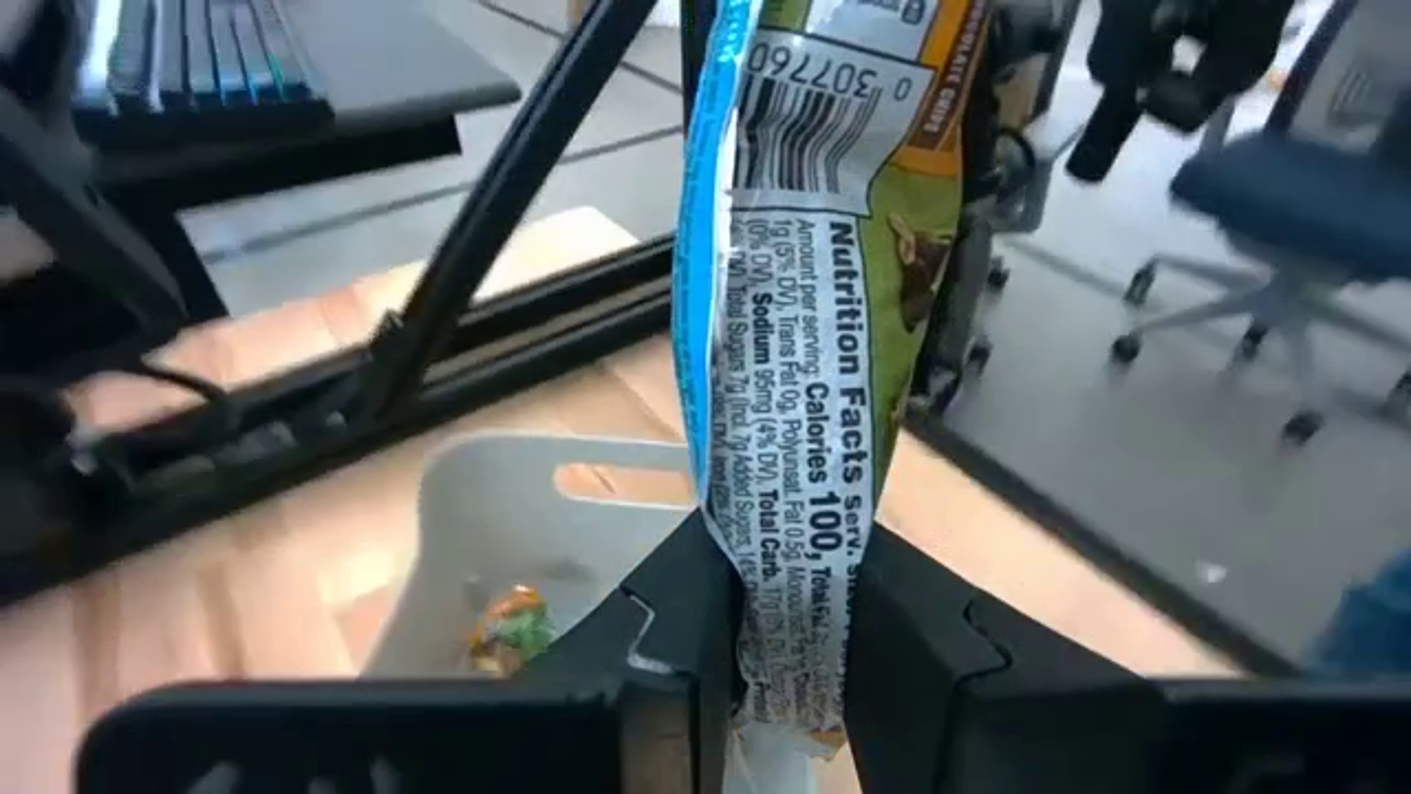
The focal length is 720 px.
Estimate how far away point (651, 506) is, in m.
0.27
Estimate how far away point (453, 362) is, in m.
0.41
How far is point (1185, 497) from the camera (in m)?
1.44
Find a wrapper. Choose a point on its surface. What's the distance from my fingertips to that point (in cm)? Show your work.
Where the fingertips would meet: pixel (777, 528), depth ≈ 11.0 cm
Wrapper: pixel (821, 199), depth ≈ 8.5 cm
Forward = object depth − fingertip depth = 8.5 − 11.0 = -2.5 cm
Right of the fingertips ≈ 0.3 cm
Down from the fingertips ≈ -4.3 cm
Straight-line distance = √(forward² + right² + down²) = √((-2.5)² + 0.3² + (-4.3)²) = 5.0 cm
